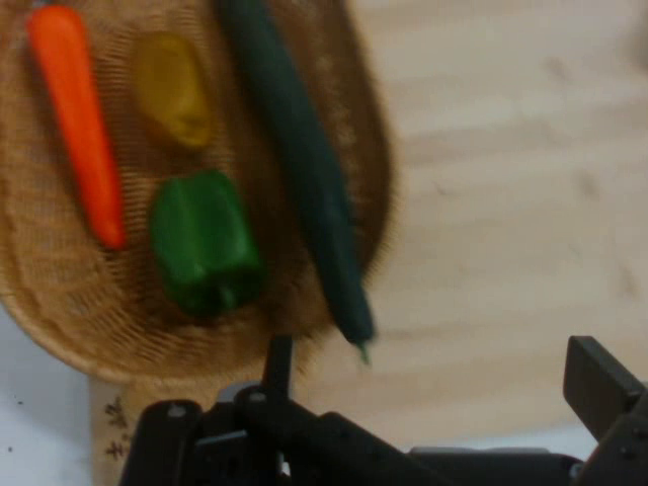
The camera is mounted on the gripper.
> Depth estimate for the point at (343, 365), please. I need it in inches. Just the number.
15.9
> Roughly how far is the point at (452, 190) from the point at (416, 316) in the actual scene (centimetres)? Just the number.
9.7
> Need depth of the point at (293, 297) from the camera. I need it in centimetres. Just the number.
41.1
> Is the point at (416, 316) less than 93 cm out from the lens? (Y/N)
Y
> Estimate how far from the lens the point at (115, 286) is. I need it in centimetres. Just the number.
42.1
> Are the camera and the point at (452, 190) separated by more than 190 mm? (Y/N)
Y
